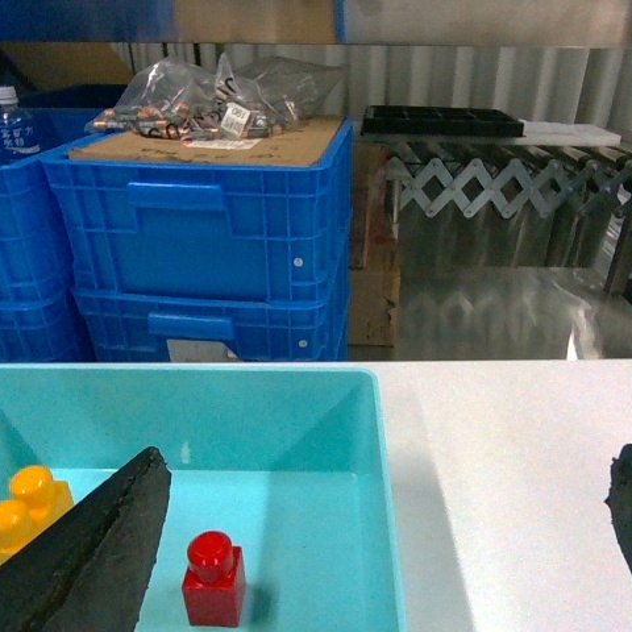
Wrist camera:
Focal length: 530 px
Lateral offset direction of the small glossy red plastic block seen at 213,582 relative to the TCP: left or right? Left.
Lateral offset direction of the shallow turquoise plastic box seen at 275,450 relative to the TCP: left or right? Left.
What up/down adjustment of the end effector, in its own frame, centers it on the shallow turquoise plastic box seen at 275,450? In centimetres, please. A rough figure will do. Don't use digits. Down: twenty-three centimetres.
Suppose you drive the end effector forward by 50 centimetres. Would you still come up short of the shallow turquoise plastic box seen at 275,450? No.
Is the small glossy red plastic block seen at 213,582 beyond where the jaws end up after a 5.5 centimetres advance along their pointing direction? Yes.
